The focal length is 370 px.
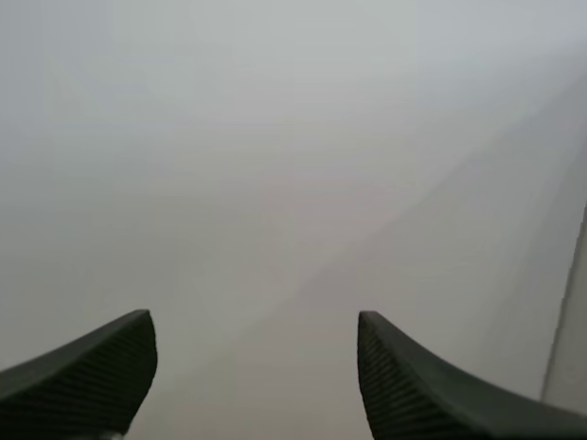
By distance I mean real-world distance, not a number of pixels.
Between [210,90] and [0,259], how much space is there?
0.269 metres

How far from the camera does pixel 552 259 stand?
0.442 meters

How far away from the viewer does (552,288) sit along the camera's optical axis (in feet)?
1.497

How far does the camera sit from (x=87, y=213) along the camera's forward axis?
0.360 m

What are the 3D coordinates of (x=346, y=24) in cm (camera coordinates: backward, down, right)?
(-33.8, -18.1, 4.8)

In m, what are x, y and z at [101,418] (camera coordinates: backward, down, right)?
(-0.086, 0.047, -0.046)

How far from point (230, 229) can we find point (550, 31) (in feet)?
1.233

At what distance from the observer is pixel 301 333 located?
1.413ft

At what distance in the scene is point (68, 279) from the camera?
379 mm

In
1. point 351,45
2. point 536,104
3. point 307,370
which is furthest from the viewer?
point 307,370

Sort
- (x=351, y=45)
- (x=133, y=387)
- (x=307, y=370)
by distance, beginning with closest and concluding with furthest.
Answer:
(x=133, y=387)
(x=351, y=45)
(x=307, y=370)

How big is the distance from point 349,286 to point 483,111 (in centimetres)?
23.4

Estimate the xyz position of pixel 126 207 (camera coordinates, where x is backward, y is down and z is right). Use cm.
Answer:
(-36.2, -1.2, -16.4)

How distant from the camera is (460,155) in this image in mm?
387

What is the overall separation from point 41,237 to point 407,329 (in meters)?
0.416

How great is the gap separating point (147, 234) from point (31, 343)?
0.603 ft

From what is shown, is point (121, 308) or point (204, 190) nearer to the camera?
point (204, 190)

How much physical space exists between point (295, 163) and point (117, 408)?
0.298 meters

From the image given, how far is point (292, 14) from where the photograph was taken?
0.331m

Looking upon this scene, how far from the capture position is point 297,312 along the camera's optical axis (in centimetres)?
42.1

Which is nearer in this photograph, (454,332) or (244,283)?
(244,283)

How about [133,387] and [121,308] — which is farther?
[121,308]

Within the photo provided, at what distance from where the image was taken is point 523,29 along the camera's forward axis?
356 millimetres
